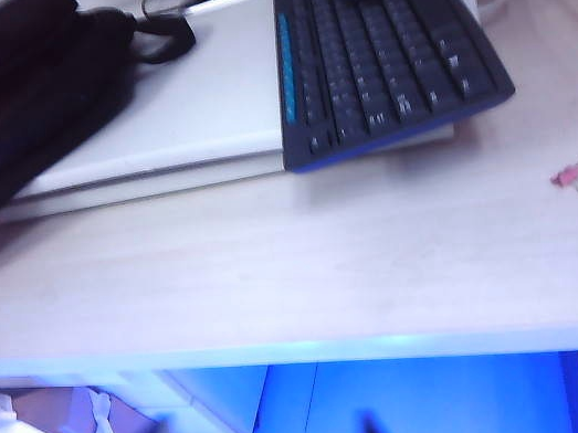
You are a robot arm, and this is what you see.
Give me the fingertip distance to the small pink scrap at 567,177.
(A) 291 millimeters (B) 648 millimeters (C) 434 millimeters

A

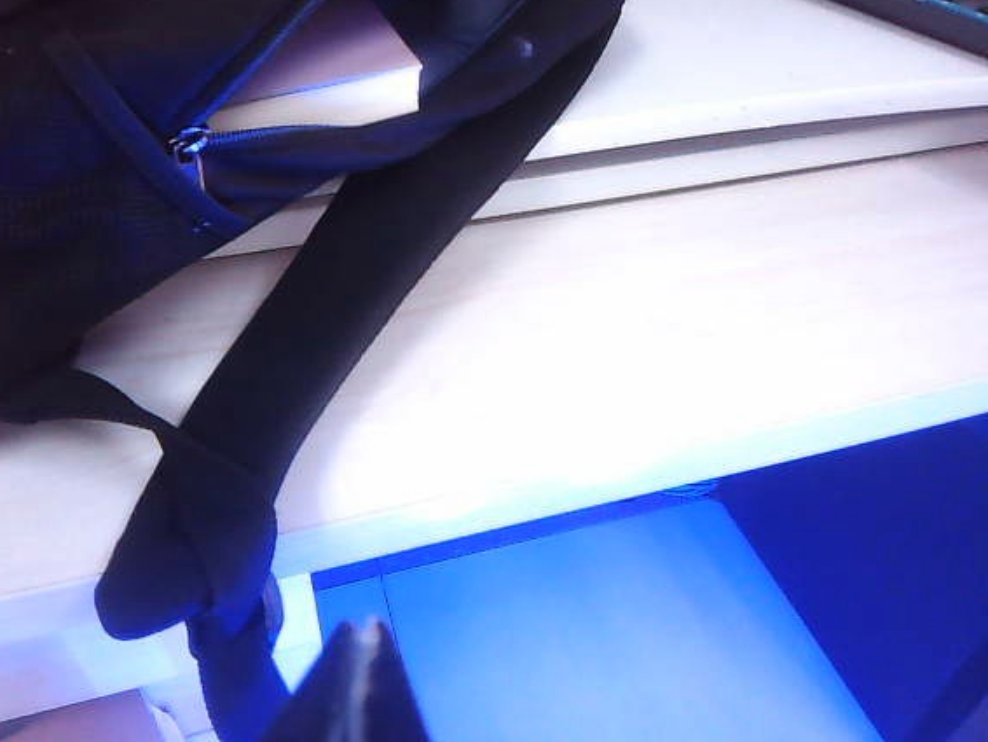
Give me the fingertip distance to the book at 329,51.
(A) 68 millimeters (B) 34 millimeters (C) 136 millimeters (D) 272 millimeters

D

